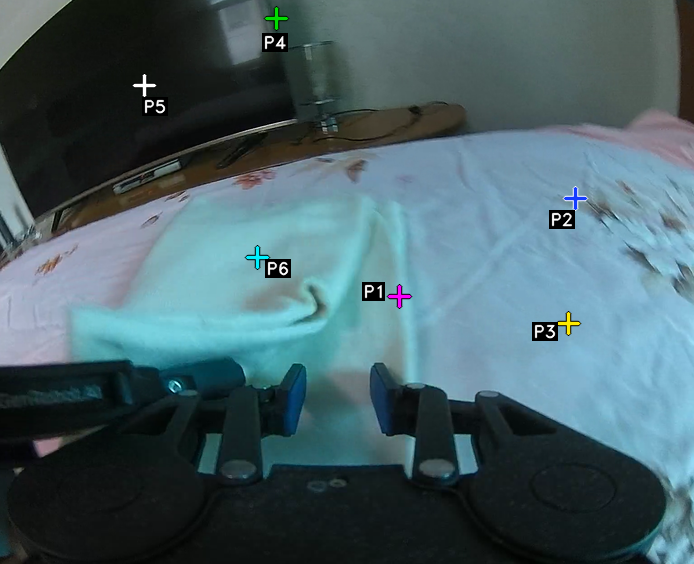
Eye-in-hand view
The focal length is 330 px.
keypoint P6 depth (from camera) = 22 cm
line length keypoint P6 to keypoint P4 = 107 cm
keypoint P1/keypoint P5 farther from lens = keypoint P5
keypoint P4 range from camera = 84 cm
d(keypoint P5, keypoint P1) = 101 cm
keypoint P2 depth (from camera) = 29 cm
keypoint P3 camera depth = 18 cm
